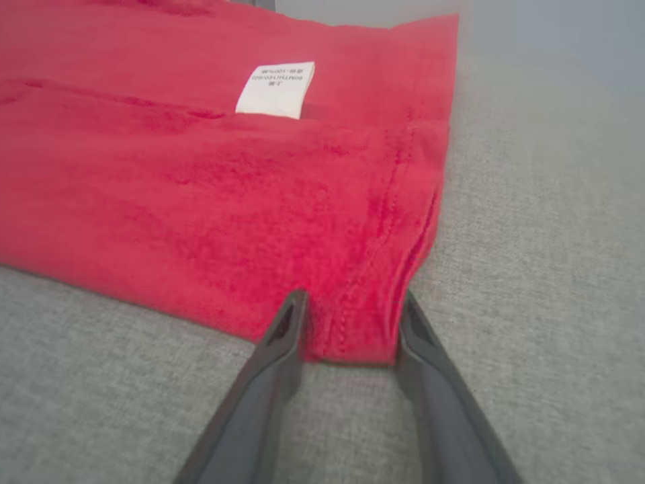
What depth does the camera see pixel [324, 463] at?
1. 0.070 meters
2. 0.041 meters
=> 1
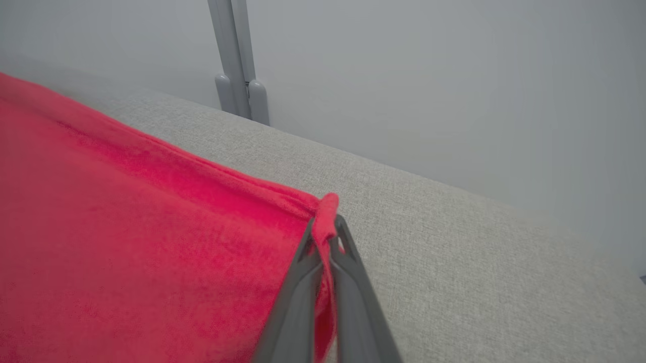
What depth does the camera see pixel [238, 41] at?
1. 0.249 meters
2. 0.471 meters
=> 2
